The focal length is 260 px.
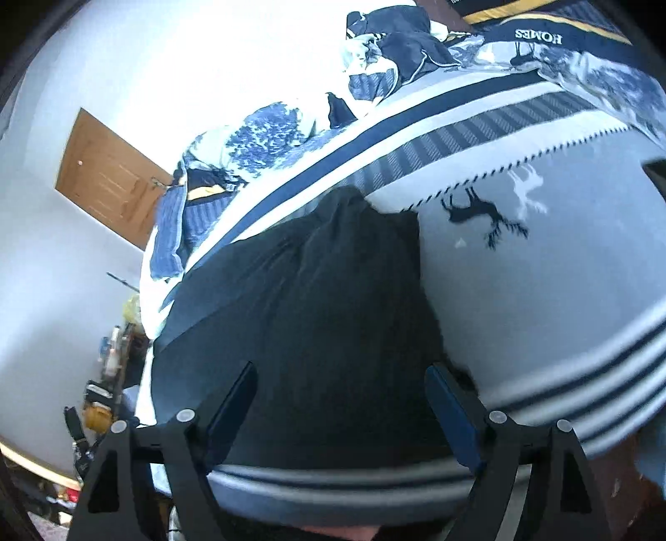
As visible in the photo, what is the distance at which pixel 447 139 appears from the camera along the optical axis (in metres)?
0.340

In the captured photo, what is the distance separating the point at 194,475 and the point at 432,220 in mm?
300

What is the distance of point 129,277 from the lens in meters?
1.906

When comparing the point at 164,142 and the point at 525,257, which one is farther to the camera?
the point at 164,142

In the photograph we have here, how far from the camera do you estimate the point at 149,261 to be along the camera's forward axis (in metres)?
1.026

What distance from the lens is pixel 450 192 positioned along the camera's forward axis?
11.09 inches

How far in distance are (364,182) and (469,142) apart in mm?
185

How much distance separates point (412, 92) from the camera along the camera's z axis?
1.687 feet

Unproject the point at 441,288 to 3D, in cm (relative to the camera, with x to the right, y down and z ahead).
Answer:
(10.2, 1.6, 22.8)

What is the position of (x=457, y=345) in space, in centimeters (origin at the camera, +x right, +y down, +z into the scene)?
(10.5, 6.1, 19.0)

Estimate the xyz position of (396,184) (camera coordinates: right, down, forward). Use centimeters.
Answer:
(9.1, -12.6, 35.1)

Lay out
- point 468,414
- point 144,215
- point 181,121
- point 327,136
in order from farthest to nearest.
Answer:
point 144,215 > point 181,121 > point 327,136 > point 468,414

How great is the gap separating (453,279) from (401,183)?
0.594ft

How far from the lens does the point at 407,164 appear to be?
0.363m

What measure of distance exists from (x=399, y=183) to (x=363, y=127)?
294mm

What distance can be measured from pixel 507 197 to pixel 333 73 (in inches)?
26.64

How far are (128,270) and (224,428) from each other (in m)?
2.823

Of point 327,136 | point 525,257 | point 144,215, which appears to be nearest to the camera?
point 525,257

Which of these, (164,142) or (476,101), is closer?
(476,101)

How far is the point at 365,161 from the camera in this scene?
449mm

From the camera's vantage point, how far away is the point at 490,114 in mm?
313

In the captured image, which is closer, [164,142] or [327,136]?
[327,136]

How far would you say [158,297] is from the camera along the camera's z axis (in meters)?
1.049
